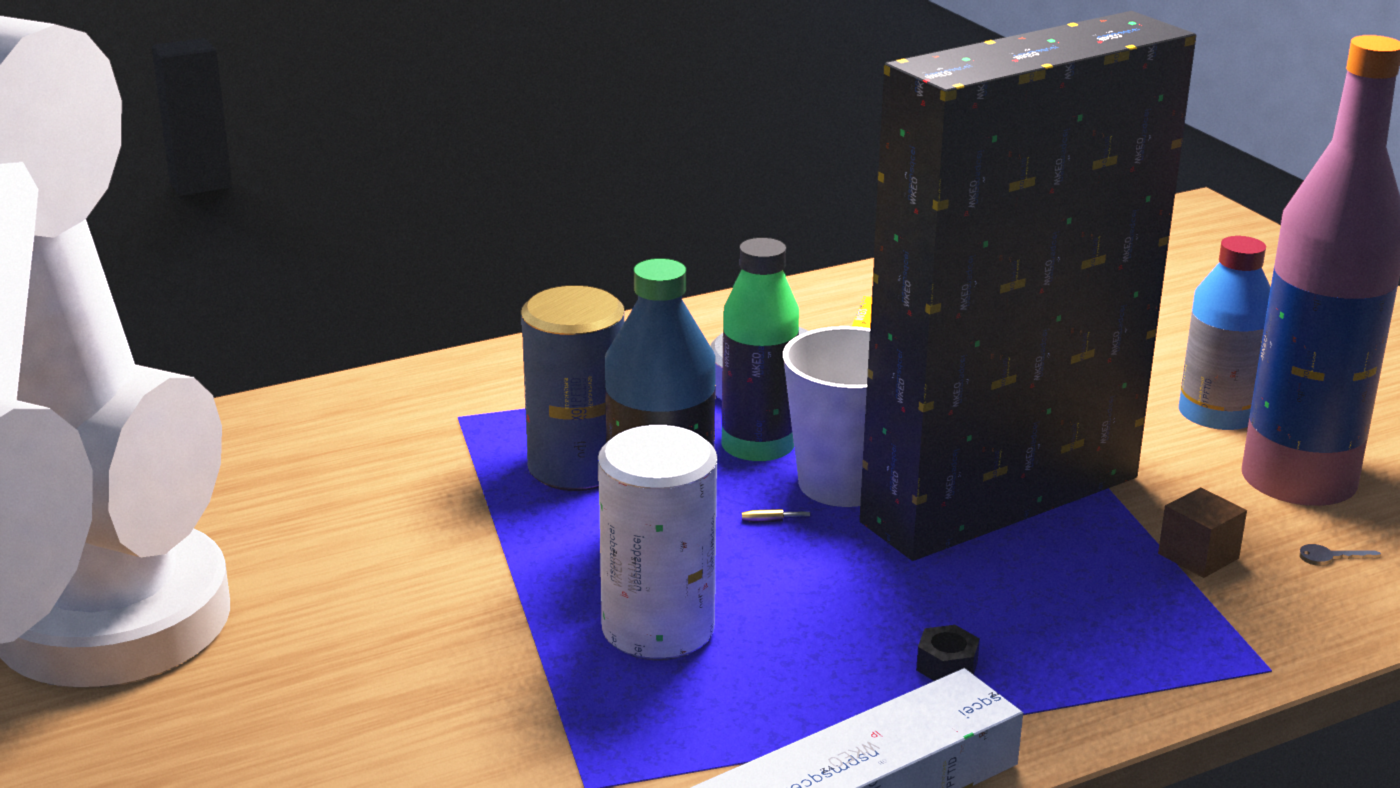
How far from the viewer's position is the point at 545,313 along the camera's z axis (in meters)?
1.222

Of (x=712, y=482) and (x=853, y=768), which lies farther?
(x=712, y=482)

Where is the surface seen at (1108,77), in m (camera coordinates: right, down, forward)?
(0.237, -0.184, 1.114)

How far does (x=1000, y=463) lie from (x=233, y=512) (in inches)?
19.38

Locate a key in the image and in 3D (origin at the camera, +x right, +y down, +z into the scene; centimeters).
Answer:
[1327,555], at (39.2, 10.1, 120.0)

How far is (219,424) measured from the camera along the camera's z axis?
109.6cm

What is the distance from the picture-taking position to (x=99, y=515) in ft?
3.348

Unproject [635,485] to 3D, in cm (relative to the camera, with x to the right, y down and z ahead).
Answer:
(-3.5, 5.0, 104.4)

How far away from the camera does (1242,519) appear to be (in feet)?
3.883

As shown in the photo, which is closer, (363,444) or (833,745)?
(833,745)

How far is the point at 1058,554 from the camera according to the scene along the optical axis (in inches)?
47.33

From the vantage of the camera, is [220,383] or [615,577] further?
[220,383]

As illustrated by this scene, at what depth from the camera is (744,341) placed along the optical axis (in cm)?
126.2

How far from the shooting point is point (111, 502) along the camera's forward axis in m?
1.016

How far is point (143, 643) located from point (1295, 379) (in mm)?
722

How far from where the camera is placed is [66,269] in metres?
0.972

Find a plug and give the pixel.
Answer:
(771, 515)

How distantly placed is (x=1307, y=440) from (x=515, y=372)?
0.559 metres

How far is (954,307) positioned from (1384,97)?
0.292 m
